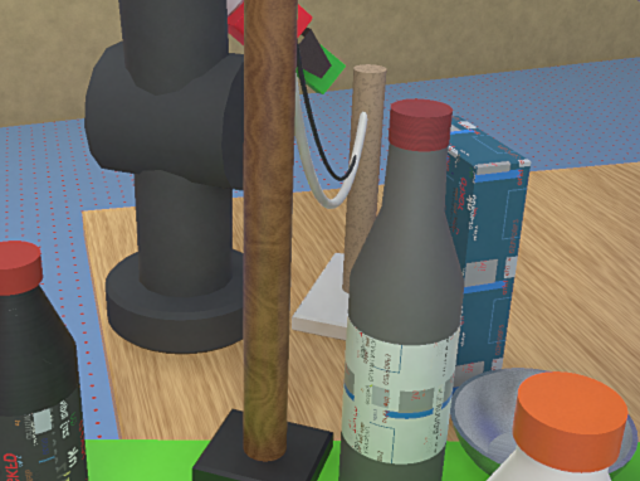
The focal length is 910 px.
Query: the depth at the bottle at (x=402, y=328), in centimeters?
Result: Roughly 46.3 centimeters from the viewpoint.
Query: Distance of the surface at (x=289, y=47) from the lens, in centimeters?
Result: Roughly 43.4 centimeters.
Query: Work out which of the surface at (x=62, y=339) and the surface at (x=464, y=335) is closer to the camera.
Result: It looks like the surface at (x=62, y=339) is nearer.
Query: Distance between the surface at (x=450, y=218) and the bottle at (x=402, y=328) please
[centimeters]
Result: ~13.7 centimeters
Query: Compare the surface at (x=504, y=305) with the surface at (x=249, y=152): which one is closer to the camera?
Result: Pretty sure it's the surface at (x=249, y=152).
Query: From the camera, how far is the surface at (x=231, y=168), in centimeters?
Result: 61.4 centimeters from the camera.
